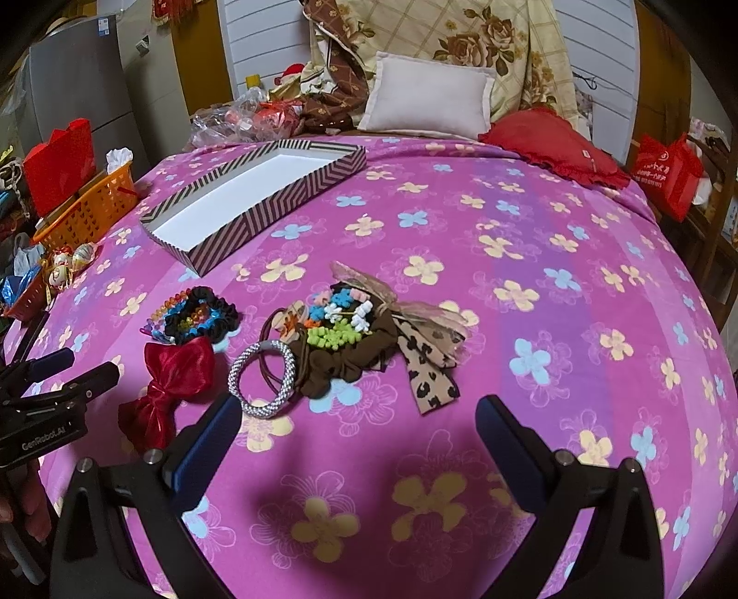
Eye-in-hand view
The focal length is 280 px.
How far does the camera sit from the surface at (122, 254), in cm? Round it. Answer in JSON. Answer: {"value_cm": 35}
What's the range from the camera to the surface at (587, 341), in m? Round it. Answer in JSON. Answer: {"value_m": 0.18}
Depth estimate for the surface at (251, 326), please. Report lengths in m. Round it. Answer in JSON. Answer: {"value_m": 0.22}
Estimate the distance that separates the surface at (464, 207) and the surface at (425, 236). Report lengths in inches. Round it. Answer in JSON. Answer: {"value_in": 4}
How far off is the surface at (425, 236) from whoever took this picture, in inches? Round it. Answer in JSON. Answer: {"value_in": 11}
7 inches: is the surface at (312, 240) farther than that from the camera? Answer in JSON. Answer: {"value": true}
